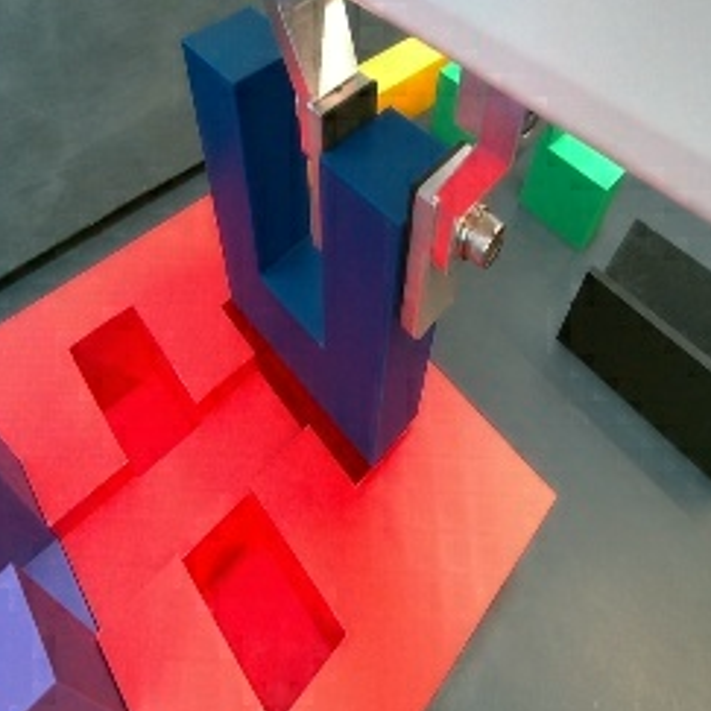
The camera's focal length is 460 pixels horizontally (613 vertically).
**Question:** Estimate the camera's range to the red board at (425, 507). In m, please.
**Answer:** Roughly 0.196 m.

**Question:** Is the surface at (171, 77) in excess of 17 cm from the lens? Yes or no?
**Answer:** Yes.

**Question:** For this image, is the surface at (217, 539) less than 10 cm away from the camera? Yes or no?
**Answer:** No.

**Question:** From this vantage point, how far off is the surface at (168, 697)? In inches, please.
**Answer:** The surface at (168, 697) sits about 6.2 in away.

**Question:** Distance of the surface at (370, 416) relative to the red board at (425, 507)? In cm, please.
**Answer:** ~4.7 cm

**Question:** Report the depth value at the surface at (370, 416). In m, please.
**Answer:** The surface at (370, 416) sits about 0.171 m away.

